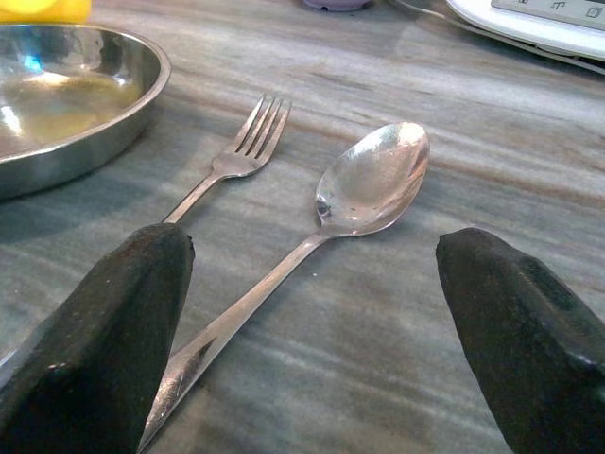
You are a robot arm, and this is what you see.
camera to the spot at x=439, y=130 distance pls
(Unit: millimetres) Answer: 206 mm
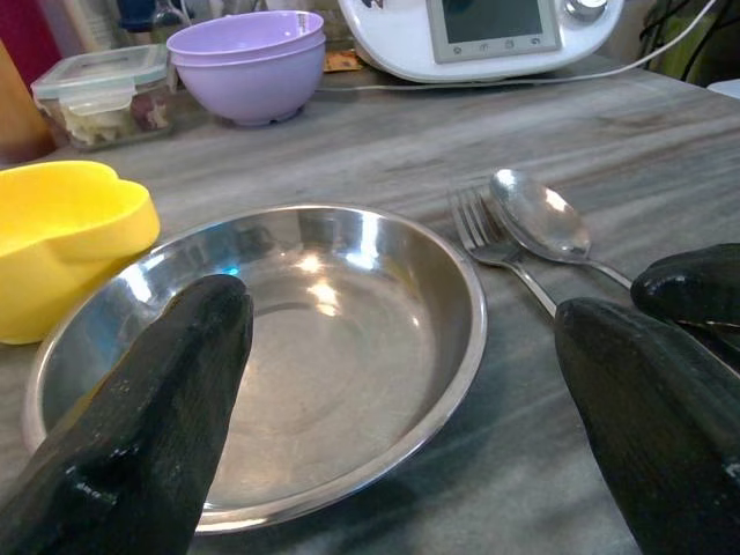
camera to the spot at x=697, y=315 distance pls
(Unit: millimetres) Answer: 175 mm
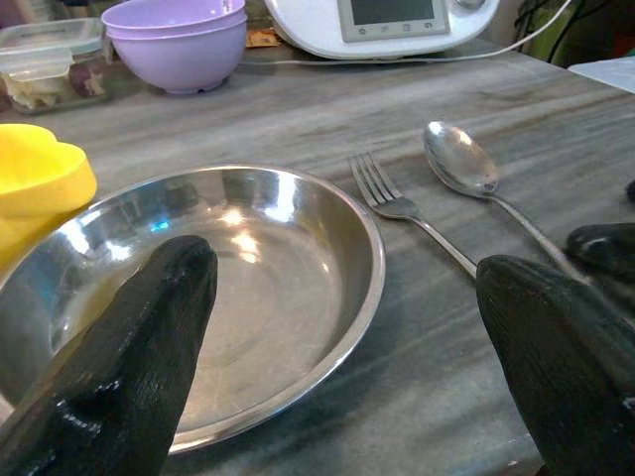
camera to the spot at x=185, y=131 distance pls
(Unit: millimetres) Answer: 357 mm
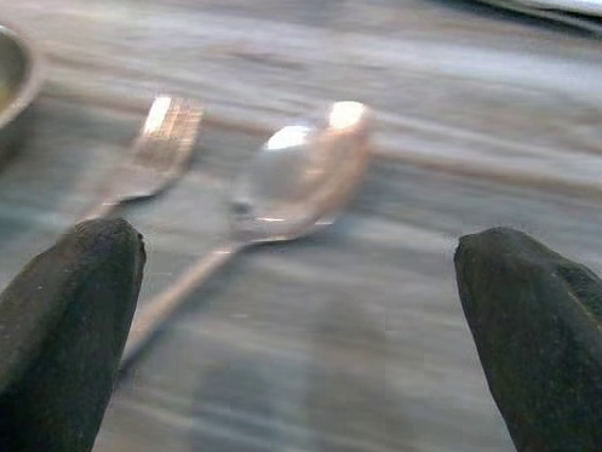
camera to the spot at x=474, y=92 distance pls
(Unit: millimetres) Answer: 234 mm
